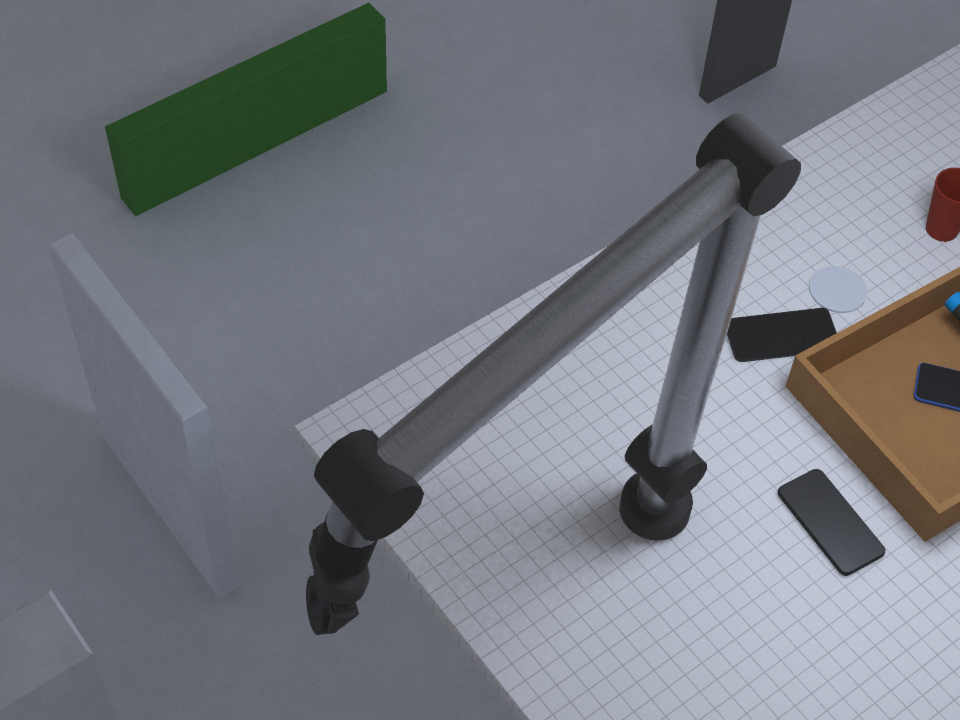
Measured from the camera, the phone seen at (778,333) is 239 cm away.
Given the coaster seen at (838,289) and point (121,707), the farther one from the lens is point (121,707).
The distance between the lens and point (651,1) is 417 cm.
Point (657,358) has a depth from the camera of 237 cm.
